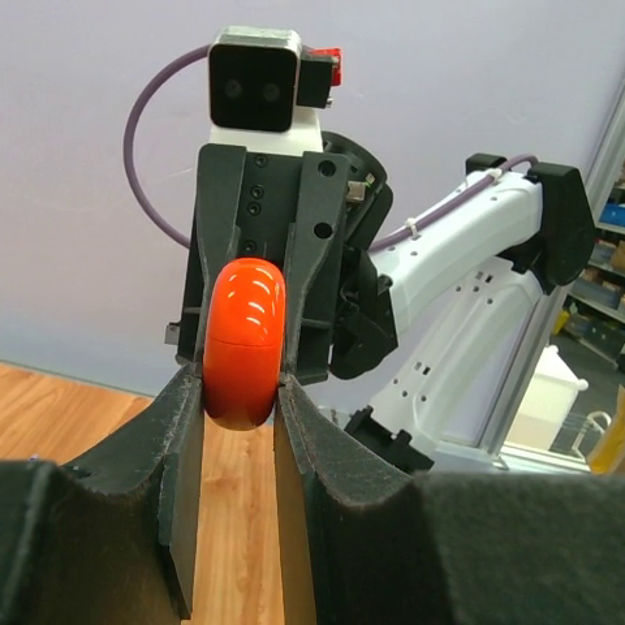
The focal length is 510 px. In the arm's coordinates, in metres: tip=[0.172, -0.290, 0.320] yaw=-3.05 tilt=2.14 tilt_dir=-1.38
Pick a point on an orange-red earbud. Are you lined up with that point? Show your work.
Orange-red earbud: pixel (246, 318)
Spot straight below the gripper: (238, 380)
Offset right in the picture ~ -0.002 m
Offset up in the picture ~ -0.019 m, after correcting for the viewing angle (in raw pixels, the point is above the landing spot)
Picture right, in the arm's axes = (cos(yaw), sin(yaw)) = (cos(-3.05), sin(-3.05)) = (-0.996, -0.091)
Picture up, in the arm's axes = (-sin(yaw), cos(yaw)) = (0.091, -0.996)
Move = offset right * picture right + offset up * picture up = -0.002 * (-0.996, -0.091) + (-0.019) * (0.091, -0.996) = (0.000, 0.019) m
Target = tip + move = (0.172, -0.290) + (0.000, 0.019) = (0.172, -0.271) m
Distance to move = sqrt(0.000**2 + 0.019**2) = 0.019 m
Lined up (within 0.02 m)? 0.019 < 0.02, so yes
